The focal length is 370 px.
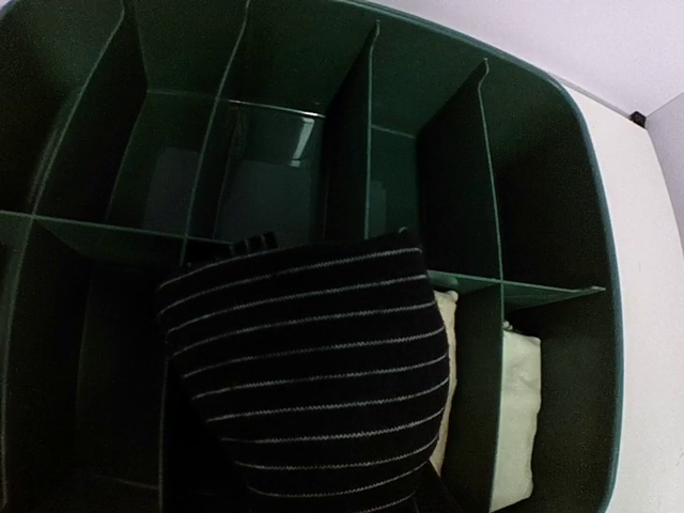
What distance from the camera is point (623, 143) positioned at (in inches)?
13.00

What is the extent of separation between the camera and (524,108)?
7.13 inches

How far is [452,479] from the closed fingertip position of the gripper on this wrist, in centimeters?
8.3

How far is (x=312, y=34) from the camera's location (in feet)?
0.526

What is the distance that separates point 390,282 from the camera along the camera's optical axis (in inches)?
2.52

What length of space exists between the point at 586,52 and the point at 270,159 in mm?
372

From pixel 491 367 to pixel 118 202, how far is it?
19.9 centimetres

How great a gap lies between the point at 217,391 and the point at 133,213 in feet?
0.501

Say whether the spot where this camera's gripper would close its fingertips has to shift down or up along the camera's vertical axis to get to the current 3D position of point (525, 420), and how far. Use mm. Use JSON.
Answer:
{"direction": "down", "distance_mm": 27}

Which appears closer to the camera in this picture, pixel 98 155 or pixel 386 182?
pixel 98 155

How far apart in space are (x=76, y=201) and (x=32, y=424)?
96mm

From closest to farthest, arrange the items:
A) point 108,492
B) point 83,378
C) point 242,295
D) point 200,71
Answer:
point 242,295 < point 108,492 < point 83,378 < point 200,71

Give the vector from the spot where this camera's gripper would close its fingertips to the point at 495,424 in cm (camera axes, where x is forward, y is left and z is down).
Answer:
(3.2, -6.4, 1.4)

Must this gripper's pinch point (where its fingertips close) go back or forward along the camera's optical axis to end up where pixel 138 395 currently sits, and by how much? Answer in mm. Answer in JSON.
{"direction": "forward", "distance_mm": 58}

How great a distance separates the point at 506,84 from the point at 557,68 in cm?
25.9

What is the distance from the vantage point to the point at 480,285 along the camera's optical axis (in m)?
0.147

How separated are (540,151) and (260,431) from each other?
21.8cm

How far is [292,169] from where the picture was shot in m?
0.203

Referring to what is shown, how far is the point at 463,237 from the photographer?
17.3 centimetres

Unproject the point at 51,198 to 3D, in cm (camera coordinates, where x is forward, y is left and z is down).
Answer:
(11.1, 10.8, -2.3)

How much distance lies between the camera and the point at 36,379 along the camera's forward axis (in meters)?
0.105

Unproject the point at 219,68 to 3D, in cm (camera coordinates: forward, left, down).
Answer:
(18.3, 6.5, -10.7)

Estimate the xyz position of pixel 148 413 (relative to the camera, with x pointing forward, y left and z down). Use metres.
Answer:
(0.150, 0.089, 0.075)

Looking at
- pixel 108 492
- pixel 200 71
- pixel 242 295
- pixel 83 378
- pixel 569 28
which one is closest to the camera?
pixel 242 295

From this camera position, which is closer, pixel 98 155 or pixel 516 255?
pixel 98 155

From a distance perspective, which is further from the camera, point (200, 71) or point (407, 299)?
point (200, 71)

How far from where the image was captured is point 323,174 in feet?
0.664
